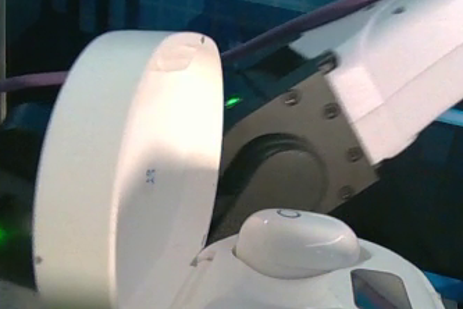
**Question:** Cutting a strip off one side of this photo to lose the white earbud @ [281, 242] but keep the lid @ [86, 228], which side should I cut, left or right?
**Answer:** right

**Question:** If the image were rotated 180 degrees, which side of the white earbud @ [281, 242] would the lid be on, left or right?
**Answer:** right

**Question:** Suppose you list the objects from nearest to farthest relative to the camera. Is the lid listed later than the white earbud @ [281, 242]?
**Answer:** no

